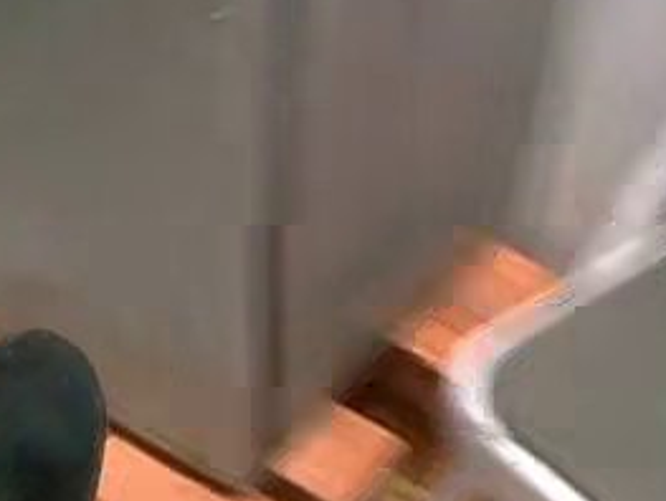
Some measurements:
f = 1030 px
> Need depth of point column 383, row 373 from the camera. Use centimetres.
About 91.6 centimetres.
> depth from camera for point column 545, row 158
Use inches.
About 38.8 inches.
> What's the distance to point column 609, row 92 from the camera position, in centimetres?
About 92.6 centimetres.
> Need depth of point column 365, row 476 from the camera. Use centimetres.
About 80.9 centimetres.
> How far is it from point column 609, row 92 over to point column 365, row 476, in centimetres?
About 40.9 centimetres.
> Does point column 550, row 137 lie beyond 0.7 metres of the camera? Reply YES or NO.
YES.
